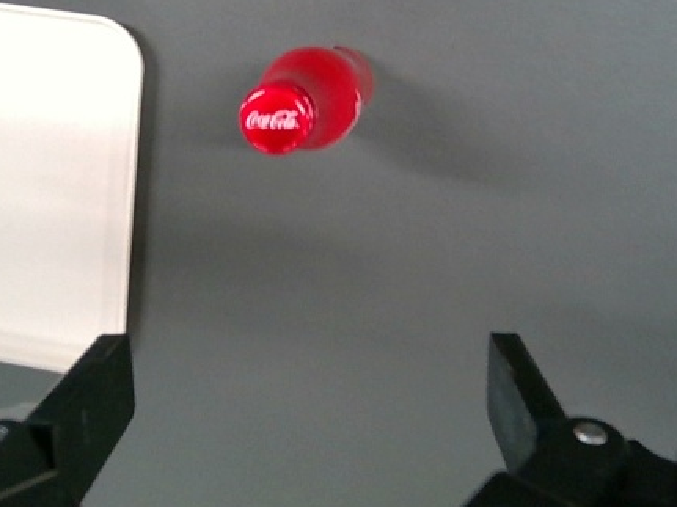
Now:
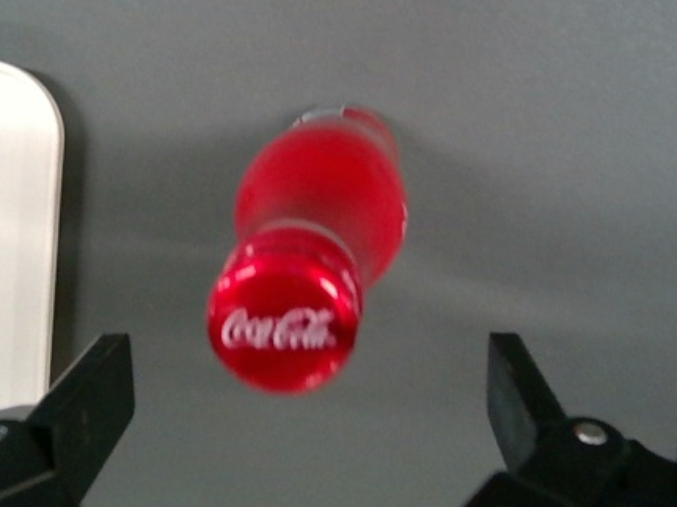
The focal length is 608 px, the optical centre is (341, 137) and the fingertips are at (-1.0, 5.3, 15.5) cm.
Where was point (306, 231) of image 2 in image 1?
[290, 82]
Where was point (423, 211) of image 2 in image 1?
[395, 122]
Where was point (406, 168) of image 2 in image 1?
[382, 92]
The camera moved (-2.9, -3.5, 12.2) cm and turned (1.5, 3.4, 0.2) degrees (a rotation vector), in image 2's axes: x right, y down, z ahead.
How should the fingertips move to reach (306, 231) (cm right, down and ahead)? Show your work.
Same point in image 1: (290, 82)
Lens distortion: small
With the camera's turn undone = (290, 82) rotated by (-1.5, -3.4, -0.2) degrees = (253, 98)
Shift in y = 98 - 231 = -133 px
Pixels from centre = 98 - 137 = -39 px
Depth = (focal length · move down - pixels from centre · move ahead) / shift = (608 · (-3.5) - (-39) · 12.2) / (-133) = (-2128 - (-475.8)) / (-133) = -1652.2 / (-133) = 12.4 cm
Right of the camera = (x - centre x) · depth / focal length = (306 - 341) · 12.4 / 608 = -0.7 cm
Down from the camera = (y - centre y) · depth / focal length = (231 - 137) · 12.4 / 608 = 1.9 cm
Offset = (right, down, depth) - fingertips = (-0.7, 1.9, 12.4) - (-1.0, 5.3, 15.5) = (0.3, -3.4, -3.1) cm
Between the fingers? no
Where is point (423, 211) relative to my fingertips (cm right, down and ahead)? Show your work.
Same point in image 1: (395, 122)
Lens distortion: small
With the camera's turn undone = (395, 122) rotated by (-1.5, -3.4, -0.2) degrees = (359, 138)
Shift in y = 138 - 211 = -73 px
Pixels from centre = 138 - 137 = 1 px
Depth = (focal length · move down - pixels from centre · move ahead) / shift = (608 · (-3.5) - 1 · 12.2) / (-73) = (-2128 - 12.2) / (-73) = -2140.2 / (-73) = 29.3 cm
Right of the camera = (x - centre x) · depth / focal length = (423 - 341) · 29.3 / 608 = 4.0 cm
Down from the camera = (y - centre y) · depth / focal length = (211 - 137) · 29.3 / 608 = 3.6 cm
Offset = (right, down, depth) - fingertips = (4.0, 3.6, 29.3) - (-1.0, 5.3, 15.5) = (5.0, -1.7, 13.8) cm
Between the fingers? no
